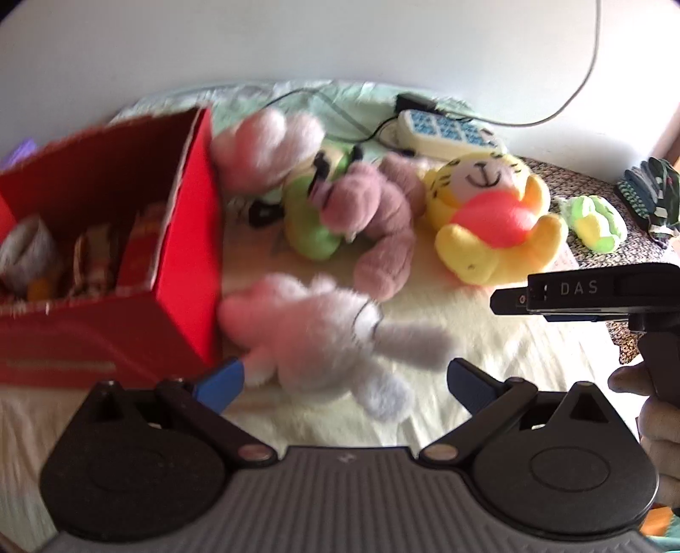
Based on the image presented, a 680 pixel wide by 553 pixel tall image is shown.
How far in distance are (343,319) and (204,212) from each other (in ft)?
0.470

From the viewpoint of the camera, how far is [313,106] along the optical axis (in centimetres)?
49.1

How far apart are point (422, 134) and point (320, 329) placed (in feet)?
1.166

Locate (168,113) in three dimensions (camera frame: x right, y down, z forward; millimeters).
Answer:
(-163, -152, 222)

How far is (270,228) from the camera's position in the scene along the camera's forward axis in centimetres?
32.3

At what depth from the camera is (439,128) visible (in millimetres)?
436

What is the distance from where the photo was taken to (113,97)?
481 mm

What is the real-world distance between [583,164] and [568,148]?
10.4 centimetres

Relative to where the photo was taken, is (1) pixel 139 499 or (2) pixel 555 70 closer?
(1) pixel 139 499

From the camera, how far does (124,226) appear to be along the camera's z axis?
0.279 meters

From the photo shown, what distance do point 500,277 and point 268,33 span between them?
595mm

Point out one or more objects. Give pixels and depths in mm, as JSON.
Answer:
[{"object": "white plush bunny", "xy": [322, 340], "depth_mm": 186}, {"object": "green plush", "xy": [310, 221], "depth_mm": 270}, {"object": "red cardboard box", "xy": [186, 238], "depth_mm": 182}]

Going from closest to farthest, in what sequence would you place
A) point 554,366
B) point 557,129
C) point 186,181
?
1. point 186,181
2. point 554,366
3. point 557,129

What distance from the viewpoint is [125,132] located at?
21.8 centimetres

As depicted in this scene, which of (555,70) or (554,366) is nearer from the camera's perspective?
(554,366)

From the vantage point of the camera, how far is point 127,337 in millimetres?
158

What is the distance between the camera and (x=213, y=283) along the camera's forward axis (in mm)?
248

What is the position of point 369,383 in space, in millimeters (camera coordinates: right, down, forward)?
(11, 59, 182)
